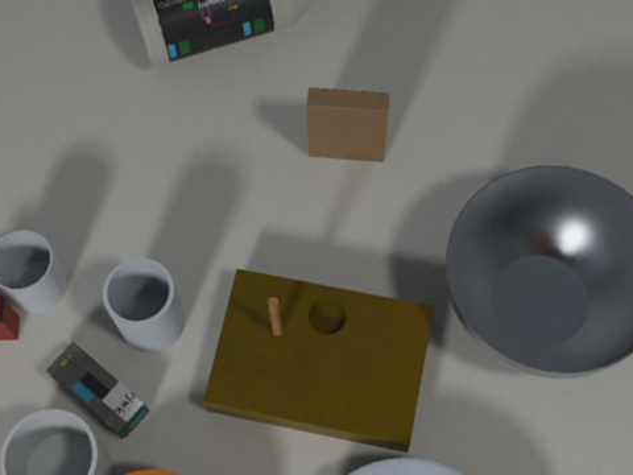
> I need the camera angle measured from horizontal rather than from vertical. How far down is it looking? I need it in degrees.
67
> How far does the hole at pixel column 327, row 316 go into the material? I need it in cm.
1.0
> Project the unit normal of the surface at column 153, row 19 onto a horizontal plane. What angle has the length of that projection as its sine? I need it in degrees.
29
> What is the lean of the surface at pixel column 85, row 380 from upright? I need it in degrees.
90
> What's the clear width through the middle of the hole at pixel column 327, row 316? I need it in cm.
2.9
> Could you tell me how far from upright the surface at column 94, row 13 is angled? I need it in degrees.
90
